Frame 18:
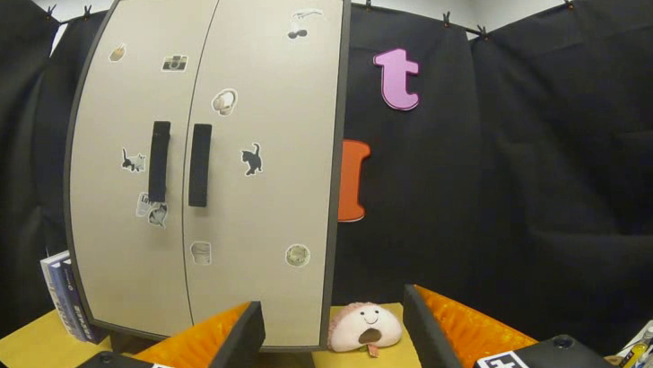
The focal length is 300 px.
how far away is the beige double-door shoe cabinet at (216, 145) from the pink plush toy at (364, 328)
Around 646 millimetres, point to point.
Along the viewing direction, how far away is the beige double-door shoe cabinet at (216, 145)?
Its depth is about 476 millimetres.
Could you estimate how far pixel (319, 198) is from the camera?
I'd say 512 millimetres.
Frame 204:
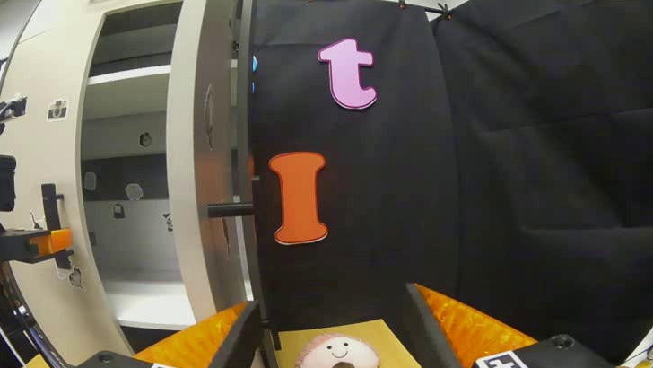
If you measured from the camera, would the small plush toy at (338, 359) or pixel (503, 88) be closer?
The small plush toy at (338, 359), it seems.
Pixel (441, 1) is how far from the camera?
760 millimetres from the camera.
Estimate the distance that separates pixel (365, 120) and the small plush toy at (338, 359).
About 411 millimetres apart.
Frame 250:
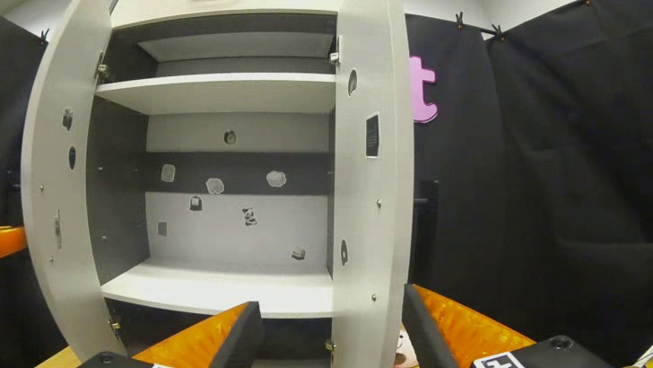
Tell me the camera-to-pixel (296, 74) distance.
It's roughly 238 millimetres from the lens.
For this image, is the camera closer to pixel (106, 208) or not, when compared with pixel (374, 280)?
No.
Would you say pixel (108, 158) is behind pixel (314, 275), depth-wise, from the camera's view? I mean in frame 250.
No.
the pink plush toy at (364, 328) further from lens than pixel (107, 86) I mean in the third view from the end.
Yes.
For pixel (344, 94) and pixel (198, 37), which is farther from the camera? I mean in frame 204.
Probably pixel (344, 94).
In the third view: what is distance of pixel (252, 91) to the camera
It's 268 millimetres away.
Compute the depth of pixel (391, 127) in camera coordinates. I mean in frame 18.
It's roughly 1070 millimetres from the lens.
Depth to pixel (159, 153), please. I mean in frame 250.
348 millimetres.
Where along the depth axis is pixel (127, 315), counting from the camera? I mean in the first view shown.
Its depth is about 458 millimetres.
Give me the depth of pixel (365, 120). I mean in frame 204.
Somewhere near 465 millimetres.
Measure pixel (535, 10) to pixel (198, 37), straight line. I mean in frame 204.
Just about 532 millimetres.
